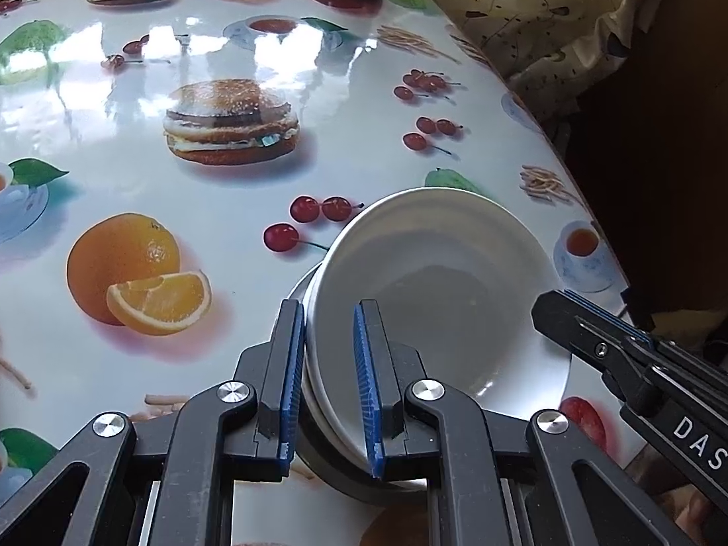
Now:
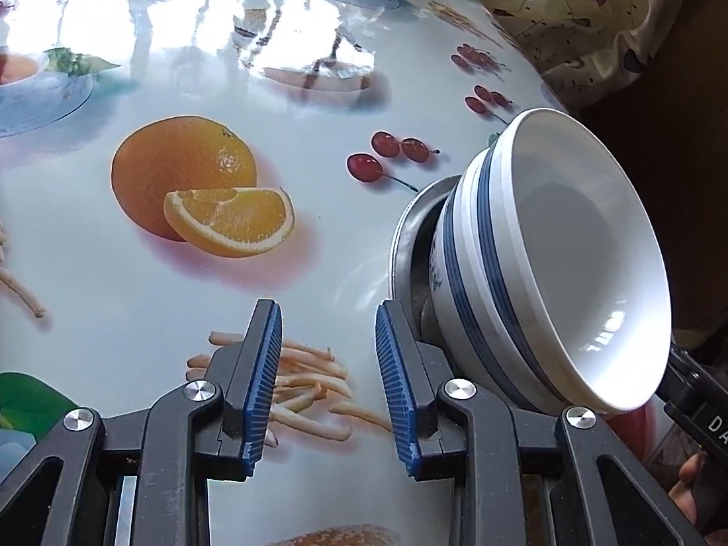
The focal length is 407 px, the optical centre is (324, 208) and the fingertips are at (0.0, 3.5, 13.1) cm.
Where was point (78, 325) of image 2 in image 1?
[56, 394]
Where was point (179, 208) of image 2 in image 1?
[118, 298]
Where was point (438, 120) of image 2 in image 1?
[367, 170]
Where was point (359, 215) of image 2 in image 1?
[271, 285]
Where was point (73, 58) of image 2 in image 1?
[32, 169]
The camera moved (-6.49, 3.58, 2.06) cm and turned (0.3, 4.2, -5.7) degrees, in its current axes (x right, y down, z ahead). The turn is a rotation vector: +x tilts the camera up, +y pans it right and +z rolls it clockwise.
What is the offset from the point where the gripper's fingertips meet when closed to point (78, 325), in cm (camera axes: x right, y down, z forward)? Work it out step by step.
Same point in image 1: (56, 394)
Lens distortion: too large to triangulate
Depth by eye ~ 12.0 cm
Right of the camera ~ -8.7 cm
Down from the camera ~ 4.1 cm
From the fingertips = (right, down, depth) - fingertips = (-8.7, 4.1, 12.0) - (0.0, 3.5, 13.1) = (-8.7, 0.6, -1.1) cm
Would closing now pinch that exact spot? no
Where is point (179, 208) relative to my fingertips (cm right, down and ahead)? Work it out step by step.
Same point in image 1: (118, 298)
Lens distortion: too large to triangulate
Depth by eye ~ 15.9 cm
Right of the camera ~ -5.9 cm
Down from the camera ~ 0.0 cm
From the fingertips = (right, down, depth) - fingertips = (-5.9, 0.0, 15.9) - (0.0, 3.5, 13.1) = (-5.9, -3.5, 2.8) cm
Would closing now pinch that exact spot? no
